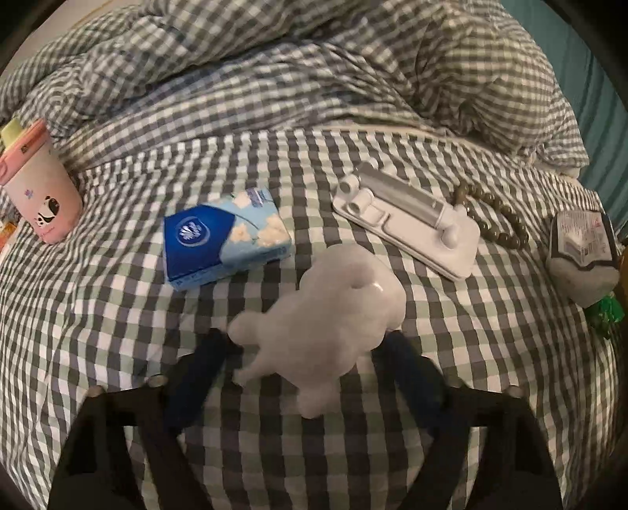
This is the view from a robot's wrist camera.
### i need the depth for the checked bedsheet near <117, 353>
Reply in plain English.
Roughly 0.102 m.

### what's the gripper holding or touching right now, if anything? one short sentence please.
its two fingers are on either side of the white animal-shaped object, but i can't tell for sure if they're touching it.

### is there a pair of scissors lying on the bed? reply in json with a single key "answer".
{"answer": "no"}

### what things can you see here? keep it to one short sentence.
there's a pink bottle, a blue box, a white animal-shaped object, a white and grey device, a beaded bracelet and a small package on checked bedding.

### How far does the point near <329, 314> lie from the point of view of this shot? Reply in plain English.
It's roughly 0.086 m from the lens.

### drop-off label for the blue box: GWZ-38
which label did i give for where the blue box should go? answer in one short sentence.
the blue box should go to GWZ-38.

